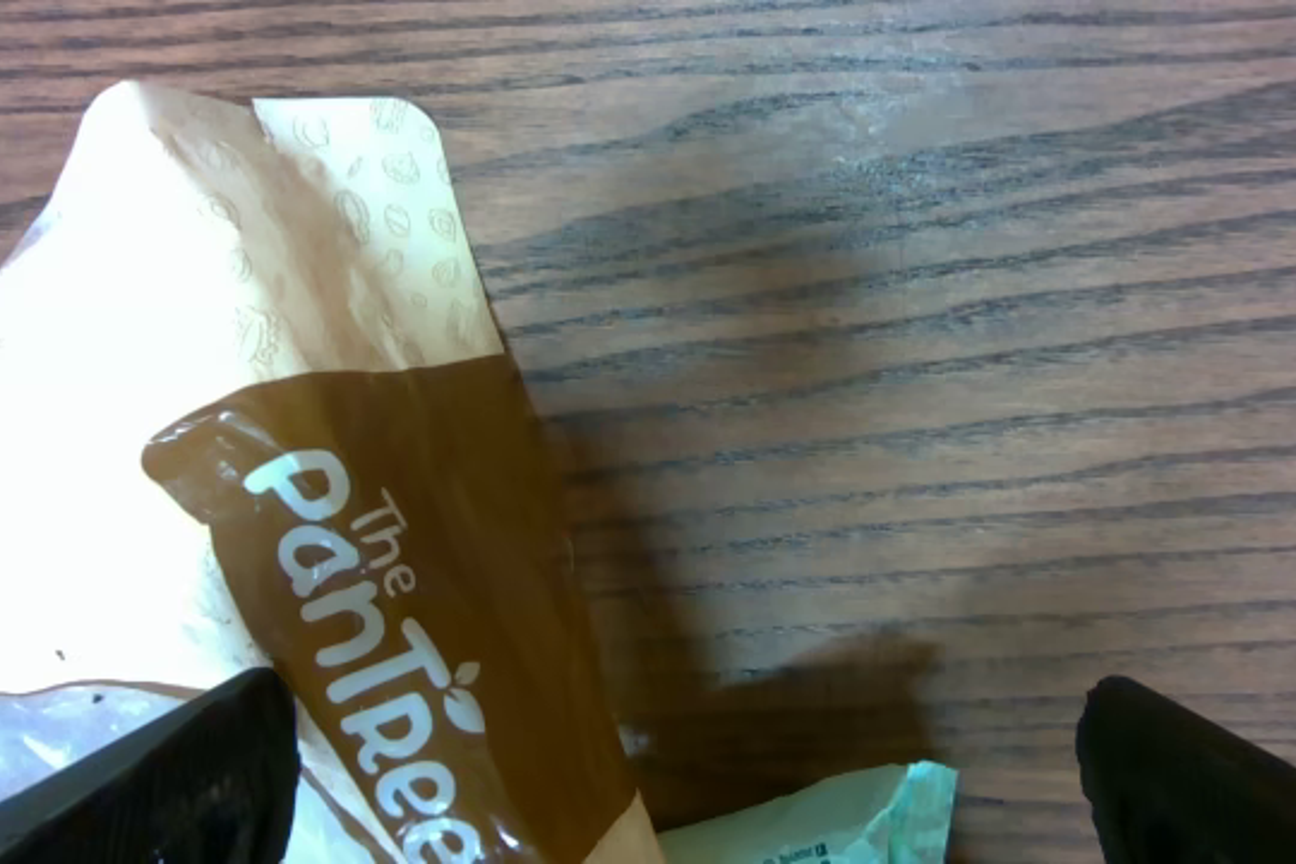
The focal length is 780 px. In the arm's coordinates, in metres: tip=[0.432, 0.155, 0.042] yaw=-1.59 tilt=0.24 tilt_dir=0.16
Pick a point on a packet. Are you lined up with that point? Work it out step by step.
Packet: pixel (253, 481)
Where the gripper would land: (720, 569)
Error right in the image ≈ -0.053 m
Error up in the image ≈ 0.029 m
Image right, in the arm's axes = (cos(yaw), sin(yaw)) = (cos(-1.59), sin(-1.59)) = (-0.019, -1.000)
Image up, in the arm's axes = (-sin(yaw), cos(yaw)) = (1.000, -0.019)
Move = error right · image right + error up · image up = -0.053 · (-0.019, -1.000) + 0.029 · (1.000, -0.019) = (0.030, 0.052) m
Goal = tip + move = (0.432, 0.155) + (0.030, 0.052) = (0.462, 0.207) m
Distance to move = √(0.030² + 0.052²) = 0.060 m
Lined up (within 0.02 m)? 0.060 ≥ 0.02, so no
